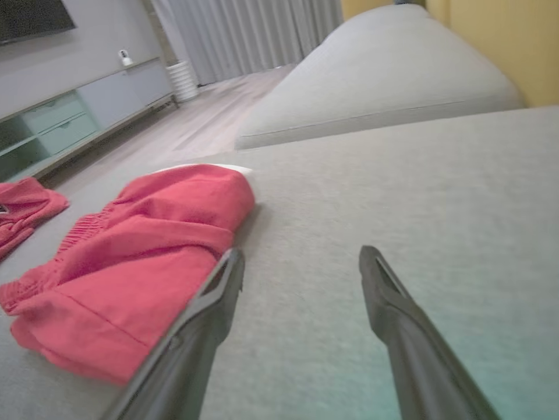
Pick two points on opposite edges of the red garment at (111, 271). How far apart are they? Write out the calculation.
True span ≈ 14.8 cm
Opposite edges: (46, 357), (194, 166)
Span in pixels = √((194 - 46)² + (357 - 166)²) = 242 px
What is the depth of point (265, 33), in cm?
327.8
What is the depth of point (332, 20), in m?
3.055
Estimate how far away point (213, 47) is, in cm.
349.8
